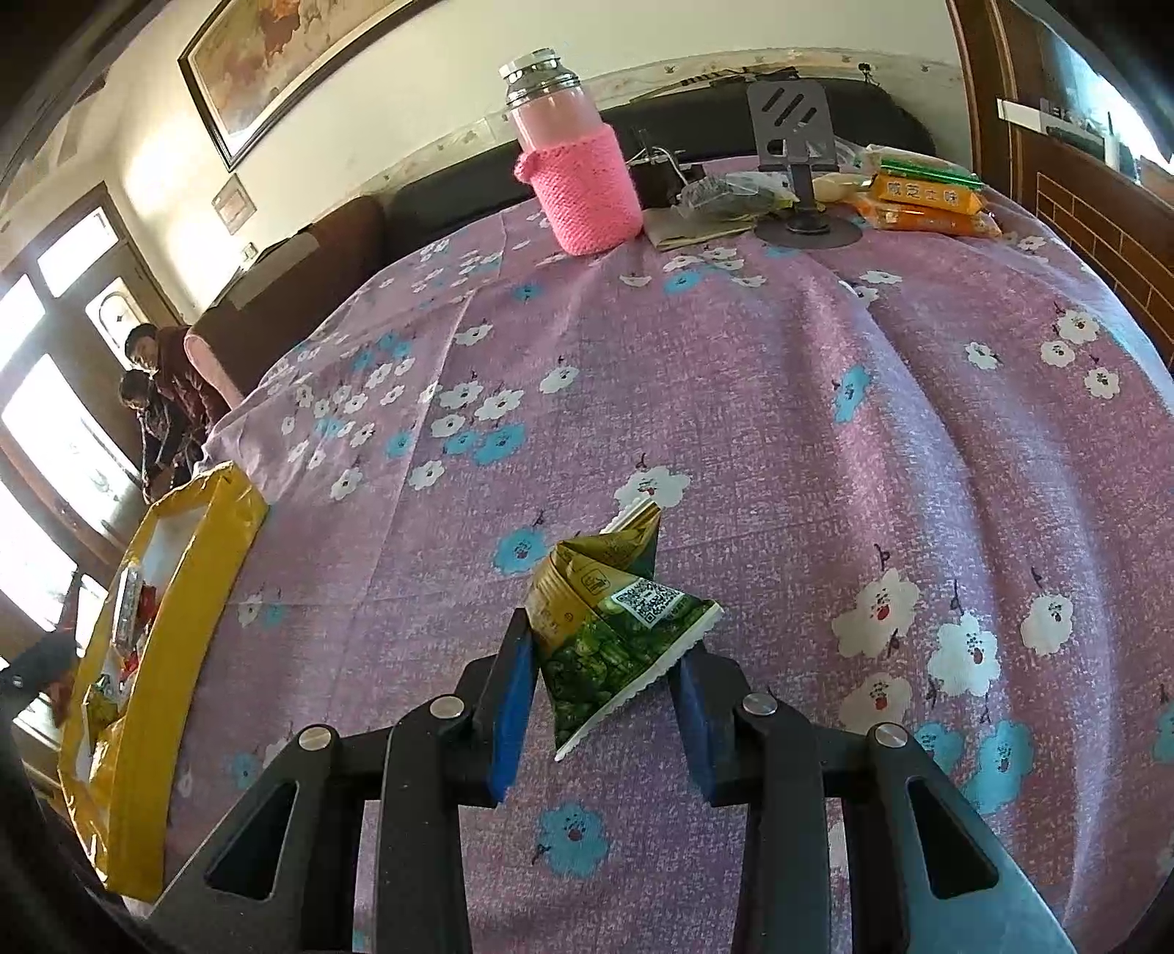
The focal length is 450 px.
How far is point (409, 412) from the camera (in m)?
0.255
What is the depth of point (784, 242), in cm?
25.5
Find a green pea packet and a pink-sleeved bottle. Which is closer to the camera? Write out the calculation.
Green pea packet: pixel (609, 630), depth ≈ 9.9 cm
Pink-sleeved bottle: pixel (572, 160), depth ≈ 26.3 cm
Comparison: 9.9 < 26.3
Closer: green pea packet
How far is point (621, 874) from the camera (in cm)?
8.8
